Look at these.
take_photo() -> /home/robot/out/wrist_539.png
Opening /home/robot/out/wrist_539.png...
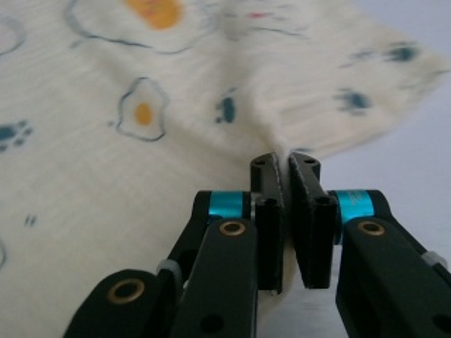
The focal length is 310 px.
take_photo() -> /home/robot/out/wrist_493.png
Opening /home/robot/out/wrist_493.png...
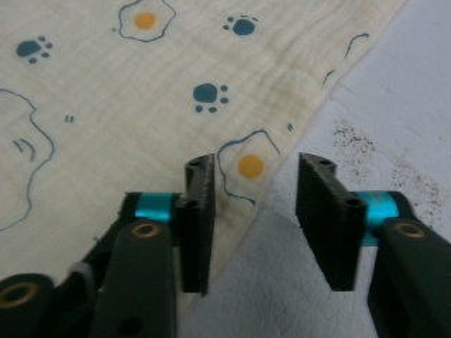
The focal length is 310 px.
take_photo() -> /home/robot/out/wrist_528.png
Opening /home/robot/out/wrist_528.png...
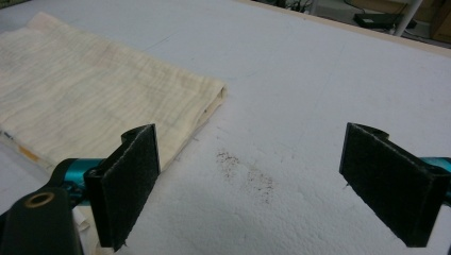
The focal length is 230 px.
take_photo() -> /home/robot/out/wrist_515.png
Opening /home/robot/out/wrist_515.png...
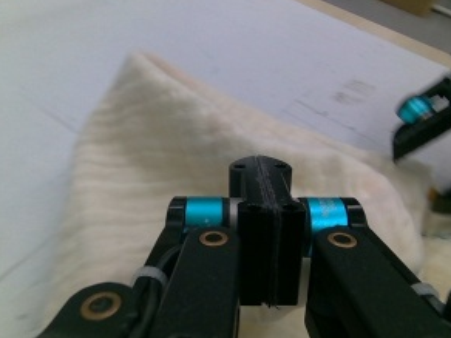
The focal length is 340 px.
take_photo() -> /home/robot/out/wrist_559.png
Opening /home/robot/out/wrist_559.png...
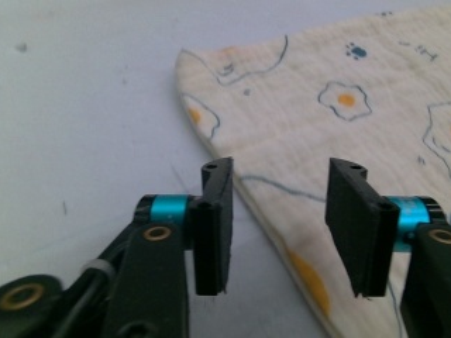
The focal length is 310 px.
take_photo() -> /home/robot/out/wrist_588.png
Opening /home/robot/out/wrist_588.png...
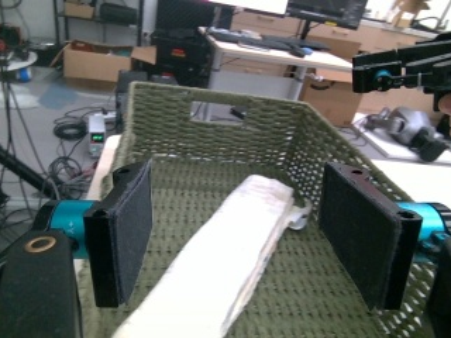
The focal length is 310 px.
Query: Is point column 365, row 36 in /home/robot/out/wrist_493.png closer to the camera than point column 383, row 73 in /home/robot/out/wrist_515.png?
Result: yes
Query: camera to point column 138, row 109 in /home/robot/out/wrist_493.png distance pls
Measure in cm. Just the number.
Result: 13.0
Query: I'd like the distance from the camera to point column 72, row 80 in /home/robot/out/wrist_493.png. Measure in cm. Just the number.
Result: 13.5
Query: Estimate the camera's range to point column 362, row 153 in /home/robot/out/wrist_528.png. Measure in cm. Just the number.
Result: 8.5
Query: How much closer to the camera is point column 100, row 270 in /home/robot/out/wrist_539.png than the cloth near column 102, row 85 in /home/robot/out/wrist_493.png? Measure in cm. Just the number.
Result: 2.7
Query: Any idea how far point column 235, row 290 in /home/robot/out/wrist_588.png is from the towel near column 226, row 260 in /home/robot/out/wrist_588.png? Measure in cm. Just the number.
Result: 3.4
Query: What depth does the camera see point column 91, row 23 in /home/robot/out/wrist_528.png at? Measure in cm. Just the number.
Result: 33.1
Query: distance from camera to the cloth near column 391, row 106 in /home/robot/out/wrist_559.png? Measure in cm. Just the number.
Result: 16.2
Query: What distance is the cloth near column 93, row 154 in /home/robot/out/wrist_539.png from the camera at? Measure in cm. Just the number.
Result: 11.6
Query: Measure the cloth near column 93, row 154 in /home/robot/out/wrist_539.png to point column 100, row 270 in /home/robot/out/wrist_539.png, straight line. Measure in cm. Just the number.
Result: 4.1
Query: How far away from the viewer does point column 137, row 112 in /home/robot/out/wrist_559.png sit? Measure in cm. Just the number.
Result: 14.8
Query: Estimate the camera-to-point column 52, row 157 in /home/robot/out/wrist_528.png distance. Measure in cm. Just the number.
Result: 17.4
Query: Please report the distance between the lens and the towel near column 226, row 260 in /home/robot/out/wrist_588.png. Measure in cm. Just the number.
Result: 29.3
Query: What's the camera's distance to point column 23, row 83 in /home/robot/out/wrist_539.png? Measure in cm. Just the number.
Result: 15.2
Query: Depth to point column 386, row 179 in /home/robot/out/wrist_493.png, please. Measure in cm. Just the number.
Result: 12.0
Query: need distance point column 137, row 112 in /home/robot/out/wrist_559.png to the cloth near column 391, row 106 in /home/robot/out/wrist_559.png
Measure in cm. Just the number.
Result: 13.4
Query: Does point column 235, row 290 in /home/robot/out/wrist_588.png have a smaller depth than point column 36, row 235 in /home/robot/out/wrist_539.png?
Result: no
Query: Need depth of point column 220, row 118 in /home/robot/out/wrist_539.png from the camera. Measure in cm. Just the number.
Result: 15.9
